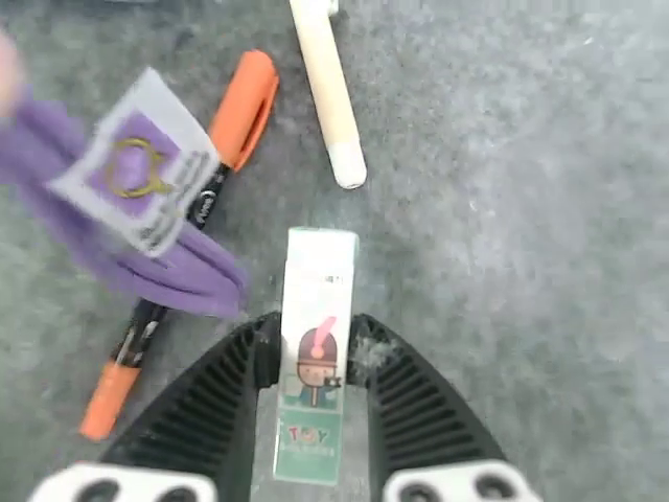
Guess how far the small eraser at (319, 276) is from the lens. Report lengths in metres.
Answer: Around 0.122m
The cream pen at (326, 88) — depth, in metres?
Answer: Around 0.172m
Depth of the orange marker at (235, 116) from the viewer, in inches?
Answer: Around 6.4in
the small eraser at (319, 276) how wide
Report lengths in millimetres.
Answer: Around 17mm
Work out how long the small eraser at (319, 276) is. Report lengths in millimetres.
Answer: Around 68mm
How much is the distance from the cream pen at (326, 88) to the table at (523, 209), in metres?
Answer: Around 0.087m
